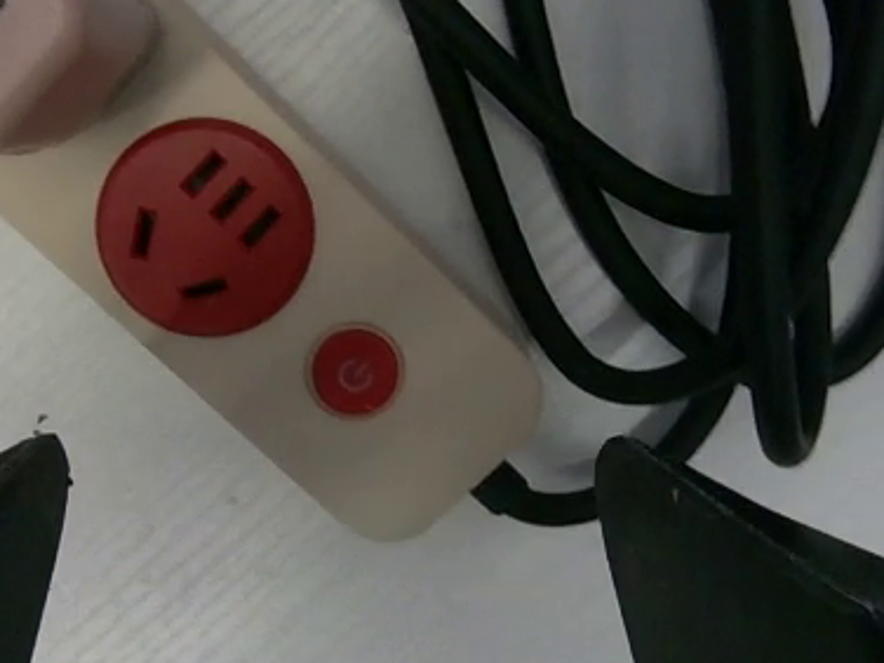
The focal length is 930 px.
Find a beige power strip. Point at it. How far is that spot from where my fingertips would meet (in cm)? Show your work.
Where the fingertips would meet: at (330, 462), depth: about 14.9 cm
Beige power strip: at (379, 337), depth: about 16.2 cm
Forward = object depth - fingertip depth = 16.2 - 14.9 = 1.3 cm
Right of the fingertips: about 0.9 cm
Down from the fingertips: about -2.0 cm
Distance = sqrt(forward^2 + right^2 + down^2) = sqrt(1.3^2 + 0.9^2 + (-2.0)^2) = 2.5 cm
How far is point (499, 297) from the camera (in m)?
0.192
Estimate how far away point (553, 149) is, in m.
0.174
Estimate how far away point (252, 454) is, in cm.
20.1
